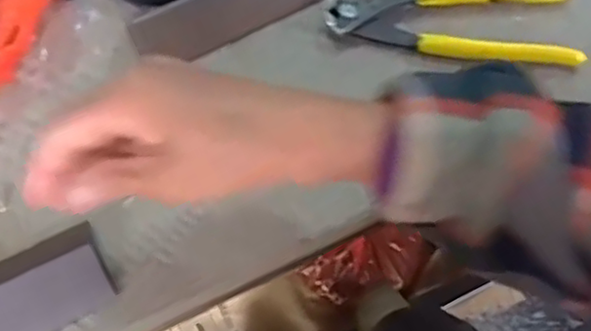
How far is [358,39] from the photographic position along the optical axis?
0.427 metres

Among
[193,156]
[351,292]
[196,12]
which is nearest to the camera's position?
[193,156]

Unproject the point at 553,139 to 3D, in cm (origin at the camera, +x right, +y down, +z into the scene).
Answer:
(11.0, -1.1, 27.3)

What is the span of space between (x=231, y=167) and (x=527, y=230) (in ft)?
0.443

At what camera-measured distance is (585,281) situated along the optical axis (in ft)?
0.971

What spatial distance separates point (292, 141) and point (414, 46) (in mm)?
181

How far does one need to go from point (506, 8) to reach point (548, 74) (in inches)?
2.21

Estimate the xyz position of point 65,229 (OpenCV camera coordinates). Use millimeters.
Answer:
(-129, 36, 378)

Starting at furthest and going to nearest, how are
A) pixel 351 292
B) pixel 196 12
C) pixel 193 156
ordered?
pixel 351 292, pixel 196 12, pixel 193 156

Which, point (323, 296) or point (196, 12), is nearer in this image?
point (196, 12)

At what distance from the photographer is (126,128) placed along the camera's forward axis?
0.906 feet

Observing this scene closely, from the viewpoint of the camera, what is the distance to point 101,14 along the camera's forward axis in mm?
448

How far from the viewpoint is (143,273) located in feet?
1.195

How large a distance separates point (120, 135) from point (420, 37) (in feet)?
0.733

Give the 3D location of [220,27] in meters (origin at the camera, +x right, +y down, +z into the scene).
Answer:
(-0.049, -0.092, 0.442)

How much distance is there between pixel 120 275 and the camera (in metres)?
0.367

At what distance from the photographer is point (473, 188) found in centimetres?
27.3

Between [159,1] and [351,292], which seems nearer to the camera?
[159,1]

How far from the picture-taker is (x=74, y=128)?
0.927 feet

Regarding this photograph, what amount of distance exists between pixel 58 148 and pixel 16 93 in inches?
6.28

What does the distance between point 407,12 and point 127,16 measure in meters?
0.187

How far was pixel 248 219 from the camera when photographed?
1.221 feet
